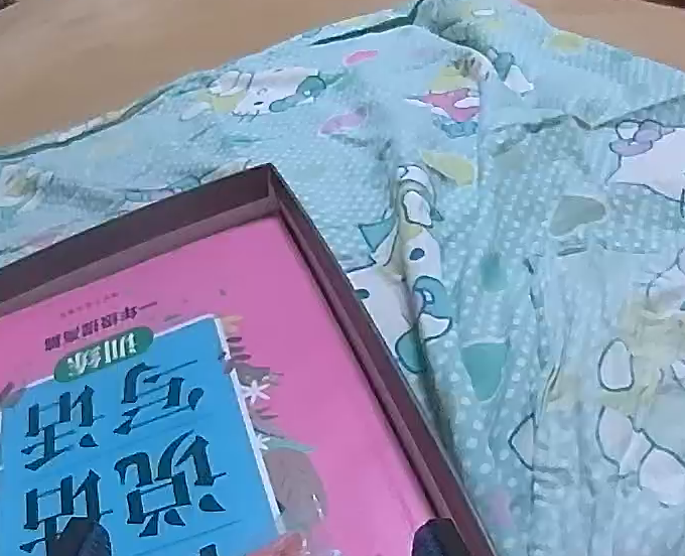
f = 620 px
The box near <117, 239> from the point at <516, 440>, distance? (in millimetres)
219 mm
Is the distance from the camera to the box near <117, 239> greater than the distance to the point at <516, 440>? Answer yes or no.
Yes
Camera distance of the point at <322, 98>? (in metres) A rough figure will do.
0.44 m
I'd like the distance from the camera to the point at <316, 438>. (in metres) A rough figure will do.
0.21 m
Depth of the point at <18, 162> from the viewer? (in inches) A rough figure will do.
19 in
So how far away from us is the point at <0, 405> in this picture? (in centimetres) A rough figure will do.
25 cm
